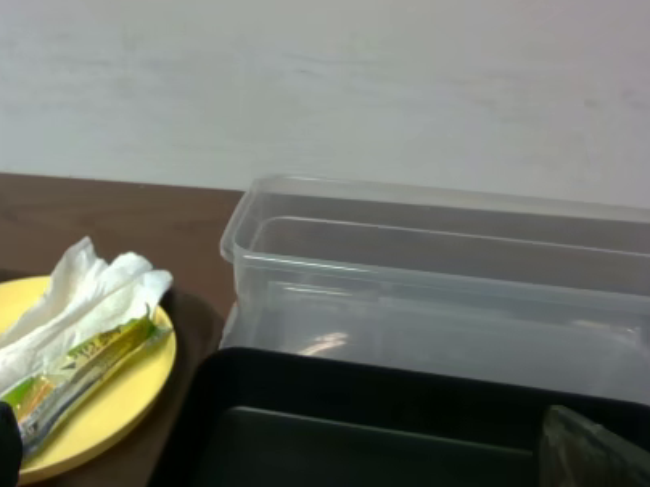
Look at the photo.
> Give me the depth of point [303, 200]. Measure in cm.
39.6 cm
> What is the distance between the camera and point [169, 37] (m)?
0.545 m
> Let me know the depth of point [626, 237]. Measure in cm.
39.6 cm
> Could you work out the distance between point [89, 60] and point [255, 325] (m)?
0.401 m
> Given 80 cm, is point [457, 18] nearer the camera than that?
Yes
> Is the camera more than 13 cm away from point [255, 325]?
Yes
